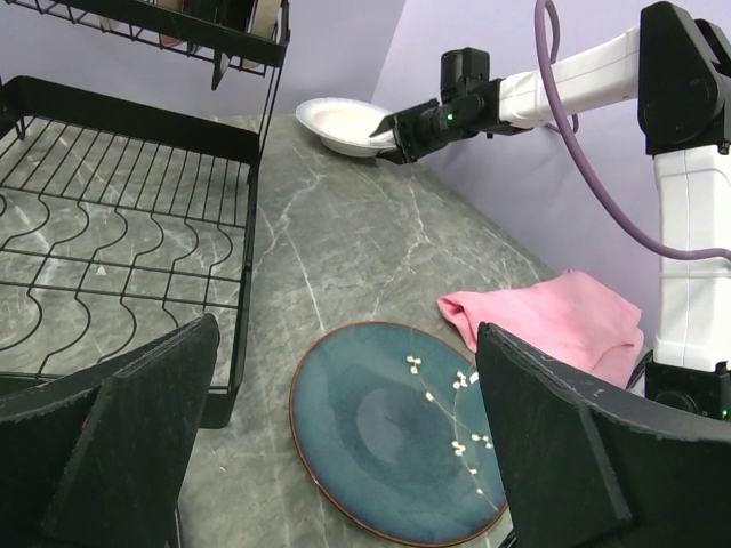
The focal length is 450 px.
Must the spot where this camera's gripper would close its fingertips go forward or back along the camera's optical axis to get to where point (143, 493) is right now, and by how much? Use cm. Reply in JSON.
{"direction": "back", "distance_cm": 5.0}

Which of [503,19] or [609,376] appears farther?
[503,19]

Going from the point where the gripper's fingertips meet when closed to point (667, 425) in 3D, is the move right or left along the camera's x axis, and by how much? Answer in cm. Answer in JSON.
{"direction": "right", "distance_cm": 5.2}

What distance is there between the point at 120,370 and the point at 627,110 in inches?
28.57

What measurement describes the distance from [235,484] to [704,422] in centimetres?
33.5

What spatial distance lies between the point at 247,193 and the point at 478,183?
1.428 feet

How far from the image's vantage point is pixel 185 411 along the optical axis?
12.2cm

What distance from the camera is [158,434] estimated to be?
0.348ft

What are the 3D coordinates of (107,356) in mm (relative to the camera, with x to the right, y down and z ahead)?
(-214, 67, 370)

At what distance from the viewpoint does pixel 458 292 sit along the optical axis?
0.552 m

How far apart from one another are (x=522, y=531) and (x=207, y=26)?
1.172ft

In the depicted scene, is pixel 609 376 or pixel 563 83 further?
pixel 609 376

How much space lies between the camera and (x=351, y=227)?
2.082 feet

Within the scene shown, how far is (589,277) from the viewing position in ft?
2.242

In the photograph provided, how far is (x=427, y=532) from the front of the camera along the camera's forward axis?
1.092ft

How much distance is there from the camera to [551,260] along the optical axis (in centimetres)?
76.6

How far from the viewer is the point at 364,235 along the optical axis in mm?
631

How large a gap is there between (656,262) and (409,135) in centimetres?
41.7

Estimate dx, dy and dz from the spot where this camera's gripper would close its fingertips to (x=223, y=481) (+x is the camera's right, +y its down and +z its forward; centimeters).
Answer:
(-10.1, 13.7, 18.7)

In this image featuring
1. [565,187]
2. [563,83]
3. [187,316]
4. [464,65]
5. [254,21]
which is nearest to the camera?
[254,21]

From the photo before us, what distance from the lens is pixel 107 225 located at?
1.577 ft

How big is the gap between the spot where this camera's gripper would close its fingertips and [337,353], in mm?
288

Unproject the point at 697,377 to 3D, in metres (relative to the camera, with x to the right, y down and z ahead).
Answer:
(0.286, 0.086, 0.380)

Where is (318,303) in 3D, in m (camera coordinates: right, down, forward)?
(-0.052, 0.029, 0.505)

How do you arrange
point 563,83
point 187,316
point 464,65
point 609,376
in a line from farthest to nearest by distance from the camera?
point 464,65
point 609,376
point 563,83
point 187,316

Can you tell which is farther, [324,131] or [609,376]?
[324,131]

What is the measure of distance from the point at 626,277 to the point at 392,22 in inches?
24.67
